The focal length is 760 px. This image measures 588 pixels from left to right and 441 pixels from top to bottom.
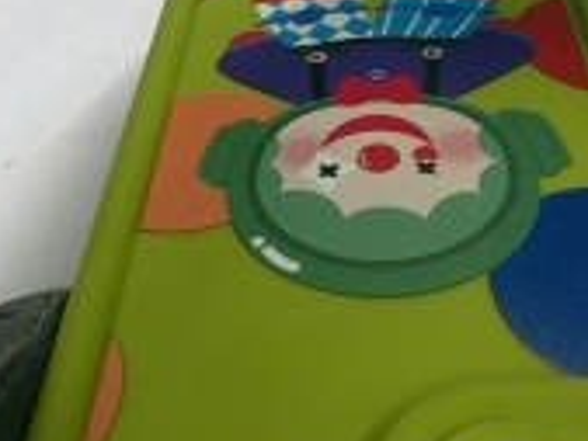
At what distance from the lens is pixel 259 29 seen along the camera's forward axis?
4.59 inches

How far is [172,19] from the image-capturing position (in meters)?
0.12

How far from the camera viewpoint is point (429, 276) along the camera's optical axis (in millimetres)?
82

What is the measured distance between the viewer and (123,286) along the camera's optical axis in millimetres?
86

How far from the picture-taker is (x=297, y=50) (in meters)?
0.11

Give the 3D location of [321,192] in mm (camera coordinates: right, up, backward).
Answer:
(3, 3, -91)

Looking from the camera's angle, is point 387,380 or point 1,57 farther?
point 1,57

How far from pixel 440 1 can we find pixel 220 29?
3.4 centimetres

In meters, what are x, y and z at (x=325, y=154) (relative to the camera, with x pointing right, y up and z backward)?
(0.004, 0.008, -0.095)

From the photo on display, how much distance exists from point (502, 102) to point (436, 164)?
1.5 cm

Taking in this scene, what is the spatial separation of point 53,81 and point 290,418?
146mm

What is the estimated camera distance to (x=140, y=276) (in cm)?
8.6

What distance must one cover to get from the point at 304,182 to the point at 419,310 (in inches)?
0.89

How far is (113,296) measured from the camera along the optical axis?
84 mm

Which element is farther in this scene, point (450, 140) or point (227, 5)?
point (227, 5)

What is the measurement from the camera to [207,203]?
0.304ft

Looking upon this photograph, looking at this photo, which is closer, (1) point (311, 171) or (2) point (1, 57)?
(1) point (311, 171)
